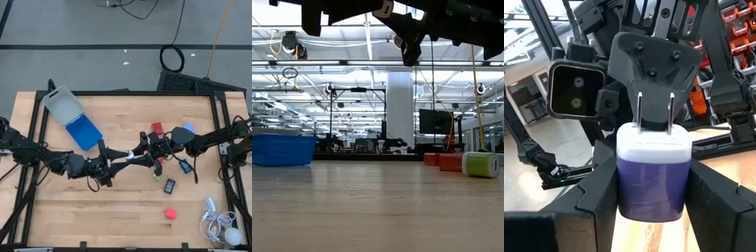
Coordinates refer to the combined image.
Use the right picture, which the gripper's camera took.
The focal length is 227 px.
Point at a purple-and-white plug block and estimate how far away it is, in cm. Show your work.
Pixel: (652, 174)
Endpoints: (616, 157), (690, 158)
Size in the image = sqrt((690 - 616)^2 + (158 - 157)^2) = 74 px
Actual size ≈ 2.8 cm
Distance from the camera = focal length * actual size / size in the image = 227 * 2.8 / 74 = 8.6 cm
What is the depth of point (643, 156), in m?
0.084
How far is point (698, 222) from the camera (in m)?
0.083
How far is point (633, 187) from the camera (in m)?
0.087
